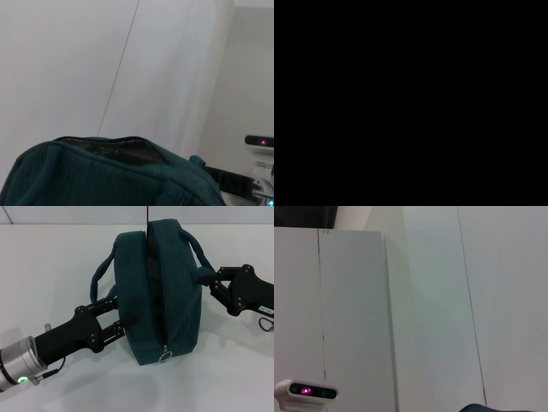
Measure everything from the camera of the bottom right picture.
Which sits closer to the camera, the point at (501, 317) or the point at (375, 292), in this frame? point at (501, 317)
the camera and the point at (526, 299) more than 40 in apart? no
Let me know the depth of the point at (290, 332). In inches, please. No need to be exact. 52
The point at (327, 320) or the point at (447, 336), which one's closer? point at (447, 336)
